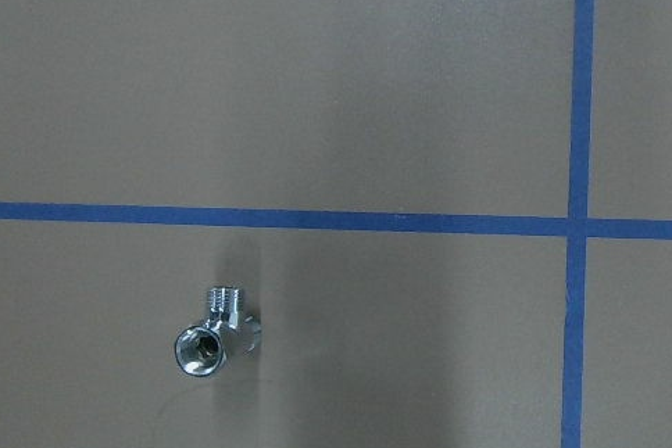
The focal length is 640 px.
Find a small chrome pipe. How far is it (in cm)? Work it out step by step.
Pixel: (229, 332)
Edges: (175, 354), (243, 311)
Span in the image = sqrt((243 - 175)^2 + (354 - 311)^2) = 80 px
True span: about 4.1 cm
Depth = focal length * true span / span in the image = 640 * 4.1 / 80 = 32.8 cm
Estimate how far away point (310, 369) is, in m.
0.355
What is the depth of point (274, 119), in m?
0.360
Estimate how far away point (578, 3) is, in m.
0.344
